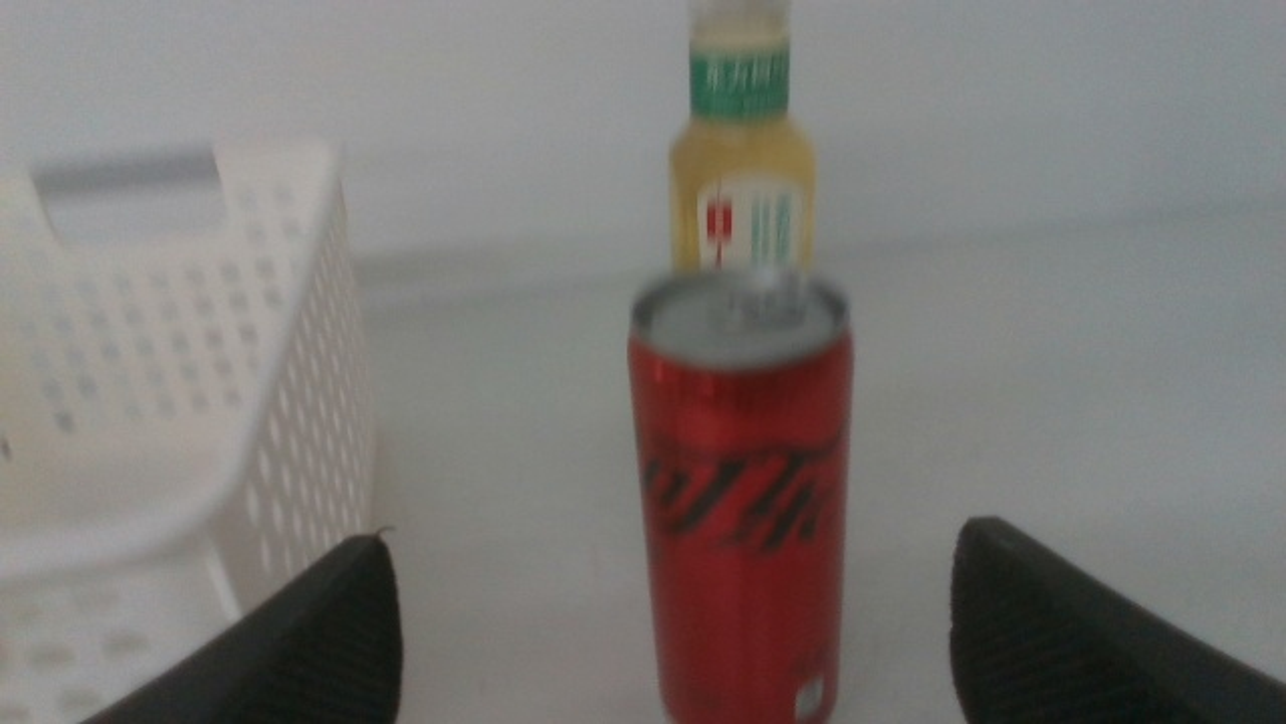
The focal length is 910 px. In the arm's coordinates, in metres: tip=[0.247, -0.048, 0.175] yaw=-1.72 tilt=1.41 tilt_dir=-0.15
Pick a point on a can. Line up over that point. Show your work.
Can: at (742, 501)
Where the gripper would land: below the picture
Error right in the picture ≈ 0.019 m
Error up in the picture ≈ 0.085 m
Picture right, in the arm's axes = (cos(yaw), sin(yaw)) = (cos(-1.72), sin(-1.72)) = (-0.149, -0.989)
Picture up, in the arm's axes = (-sin(yaw), cos(yaw)) = (0.989, -0.149)
Move = error right × picture right + error up × picture up = 0.019 × (-0.149, -0.989) + 0.085 × (0.989, -0.149) = (0.081, -0.031) m
Goal = tip + move = (0.247, -0.048) + (0.081, -0.031) = (0.328, -0.079) m
Length of the move = √(0.081² + (-0.031)²) = 0.087 m
Lined up before the move (within 0.02 m)? 0.087 ≥ 0.02, so no
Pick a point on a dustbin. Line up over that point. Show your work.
Dustbin: at (163, 403)
Where the gripper would land: below the picture
Error right in the picture ≈ -0.227 m
Error up in the picture ≈ 0.271 m
Picture right, in the arm's axes = (cos(yaw), sin(yaw)) = (cos(-1.72), sin(-1.72)) = (-0.149, -0.989)
Picture up, in the arm's axes = (-sin(yaw), cos(yaw)) = (0.989, -0.149)
Move = error right × picture right + error up × picture up = -0.227 × (-0.149, -0.989) + 0.271 × (0.989, -0.149) = (0.302, 0.184) m
Goal = tip + move = (0.247, -0.048) + (0.302, 0.184) = (0.549, 0.136) m
Length of the move = √(0.302² + 0.184²) = 0.354 m
Lined up before the move (within 0.02 m)? 0.354 ≥ 0.02, so no
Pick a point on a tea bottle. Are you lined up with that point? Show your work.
Tea bottle: at (734, 171)
Where the gripper would land: below the picture
Error right in the picture ≈ 0.034 m
Error up in the picture ≈ 0.269 m
Picture right, in the arm's axes = (cos(yaw), sin(yaw)) = (cos(-1.72), sin(-1.72)) = (-0.149, -0.989)
Picture up, in the arm's axes = (-sin(yaw), cos(yaw)) = (0.989, -0.149)
Move = error right × picture right + error up × picture up = 0.034 × (-0.149, -0.989) + 0.269 × (0.989, -0.149) = (0.261, -0.074) m
Goal = tip + move = (0.247, -0.048) + (0.261, -0.074) = (0.508, -0.122) m
Length of the move = √(0.261² + (-0.074)²) = 0.271 m
Lined up (within 0.02 m)? 0.271 ≥ 0.02, so no
